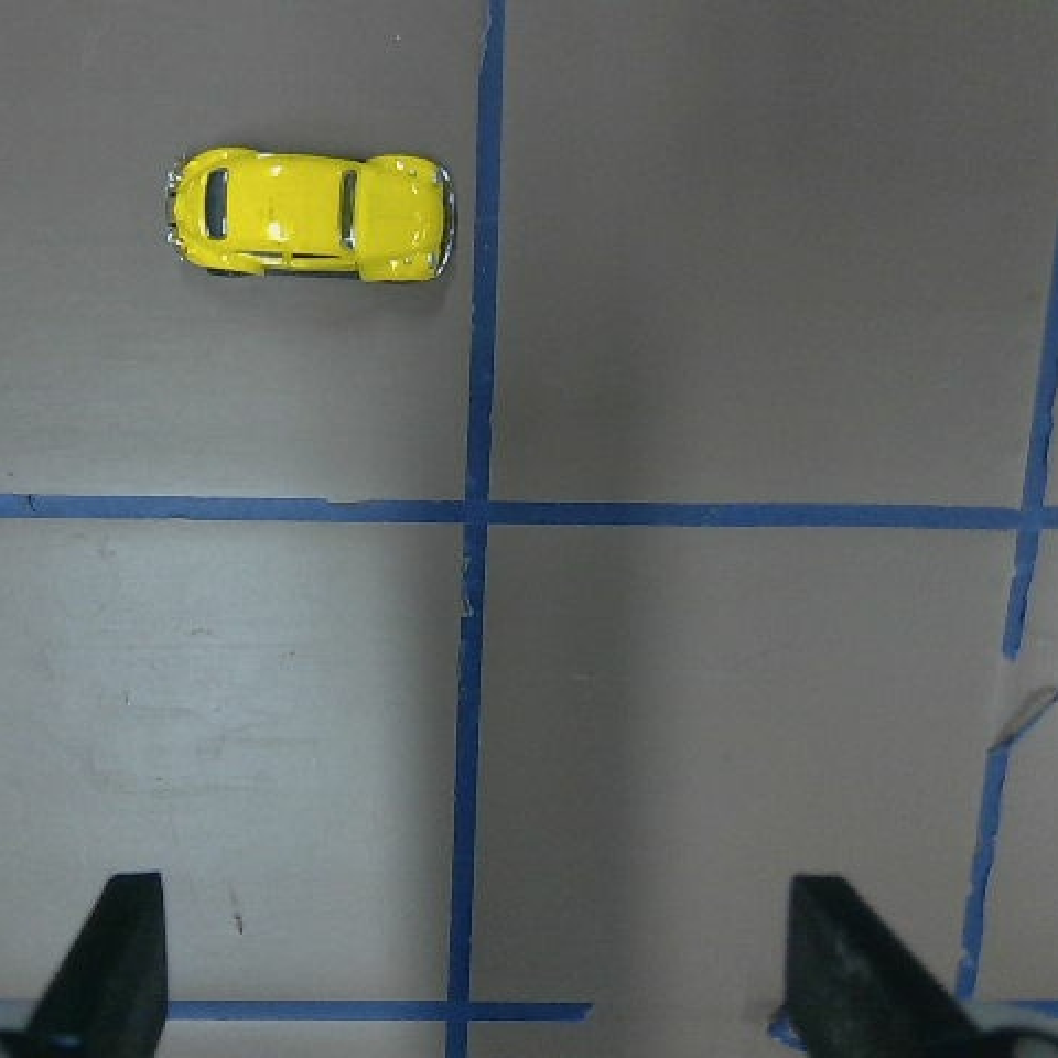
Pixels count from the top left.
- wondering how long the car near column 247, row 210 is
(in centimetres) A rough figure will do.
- Around 11 cm long.
